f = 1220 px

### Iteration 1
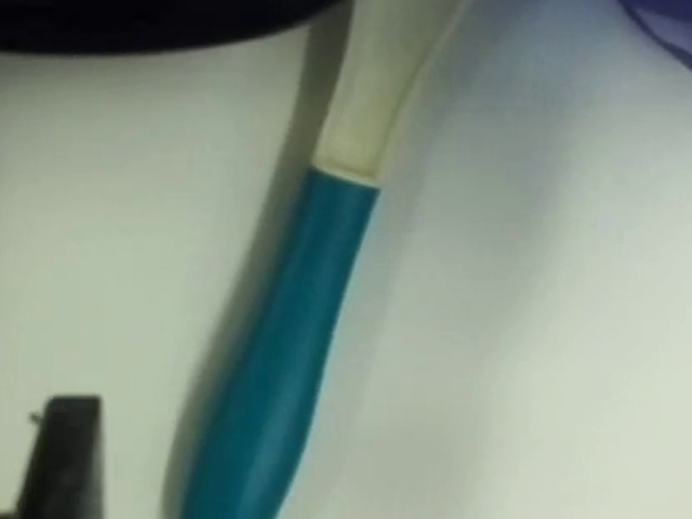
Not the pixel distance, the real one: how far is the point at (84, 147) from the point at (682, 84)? roughly 10.4 centimetres
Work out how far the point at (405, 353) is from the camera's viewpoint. 22.2 centimetres, roughly.

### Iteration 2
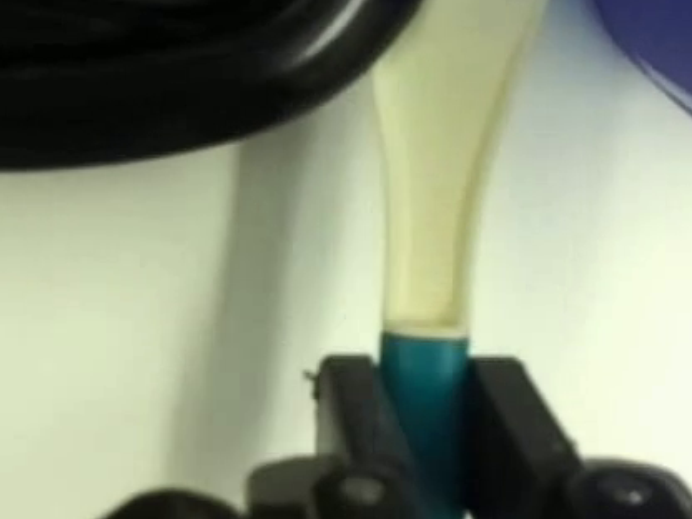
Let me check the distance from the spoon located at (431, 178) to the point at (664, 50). About 3.9 centimetres, straight-line.
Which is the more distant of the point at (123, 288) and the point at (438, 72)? Probably the point at (123, 288).
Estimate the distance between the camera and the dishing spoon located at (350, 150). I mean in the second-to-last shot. 20.8 centimetres, roughly.
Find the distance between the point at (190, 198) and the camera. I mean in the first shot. Around 21.0 centimetres.

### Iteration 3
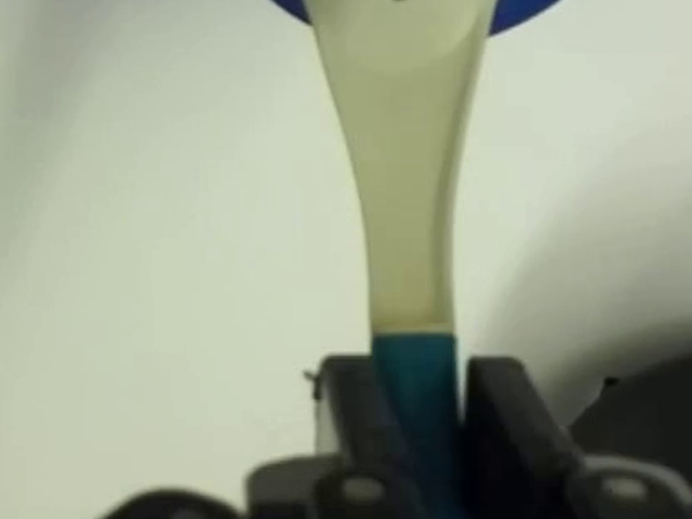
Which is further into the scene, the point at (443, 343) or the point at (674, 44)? The point at (674, 44) is further away.
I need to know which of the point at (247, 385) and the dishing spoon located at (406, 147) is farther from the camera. The point at (247, 385) is deeper.
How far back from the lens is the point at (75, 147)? Close to 32.5 centimetres.

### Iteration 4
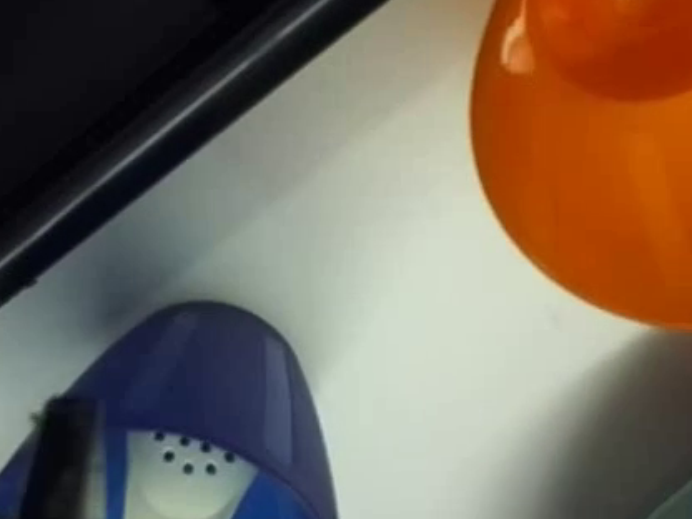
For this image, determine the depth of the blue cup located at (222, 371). It's 27.4 centimetres away.
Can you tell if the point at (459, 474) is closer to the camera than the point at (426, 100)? No.
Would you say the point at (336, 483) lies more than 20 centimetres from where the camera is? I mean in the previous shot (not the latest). No.
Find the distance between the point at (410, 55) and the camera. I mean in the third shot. About 17.4 centimetres.
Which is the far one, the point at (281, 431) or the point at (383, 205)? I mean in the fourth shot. That's the point at (383, 205).
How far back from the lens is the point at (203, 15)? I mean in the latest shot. 28.0 centimetres.
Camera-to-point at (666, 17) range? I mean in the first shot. 18.8 centimetres, roughly.
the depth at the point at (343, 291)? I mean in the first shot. I'd estimate 21.0 centimetres.
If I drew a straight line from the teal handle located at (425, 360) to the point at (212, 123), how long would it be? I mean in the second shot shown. They're about 4.4 centimetres apart.
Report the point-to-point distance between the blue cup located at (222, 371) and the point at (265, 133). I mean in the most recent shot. I get 6.1 centimetres.
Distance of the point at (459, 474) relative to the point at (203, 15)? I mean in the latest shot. Roughly 14.5 centimetres.
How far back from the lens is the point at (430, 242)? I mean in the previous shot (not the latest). That's 17.5 centimetres.
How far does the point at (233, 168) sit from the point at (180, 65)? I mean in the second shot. Roughly 3.9 centimetres.
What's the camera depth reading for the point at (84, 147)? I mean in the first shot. The camera is 20.5 centimetres from the point at (84, 147).
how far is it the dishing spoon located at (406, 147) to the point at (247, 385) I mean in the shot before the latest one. It's about 20.6 centimetres.
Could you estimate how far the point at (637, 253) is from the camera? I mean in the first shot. Roughly 22.7 centimetres from the viewpoint.
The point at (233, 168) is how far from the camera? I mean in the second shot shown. Somewhere near 20.5 centimetres.
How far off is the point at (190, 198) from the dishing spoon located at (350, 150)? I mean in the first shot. Estimated: 2.9 centimetres.
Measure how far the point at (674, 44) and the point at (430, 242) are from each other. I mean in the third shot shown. About 17.2 centimetres.
